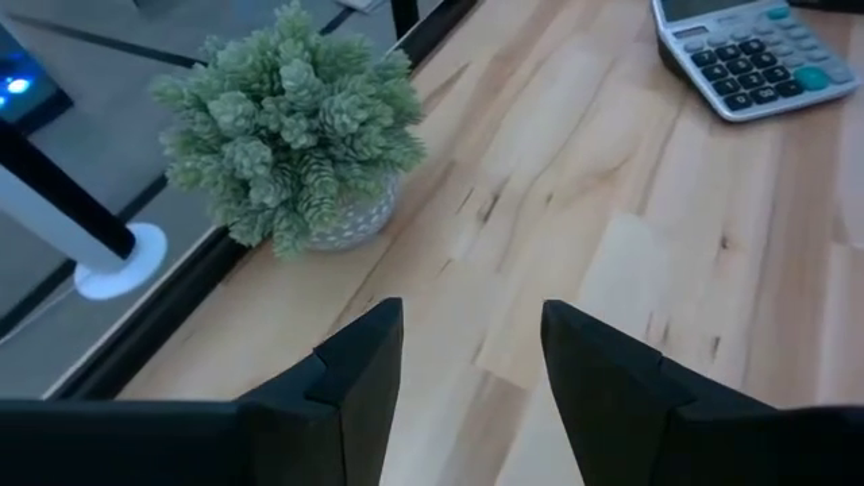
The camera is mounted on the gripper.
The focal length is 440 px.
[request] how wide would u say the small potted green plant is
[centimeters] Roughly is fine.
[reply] The small potted green plant: about 15 centimetres.
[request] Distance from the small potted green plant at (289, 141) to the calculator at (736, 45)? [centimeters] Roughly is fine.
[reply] Looks like 39 centimetres.
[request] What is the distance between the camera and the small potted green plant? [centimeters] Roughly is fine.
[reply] Somewhere near 22 centimetres.
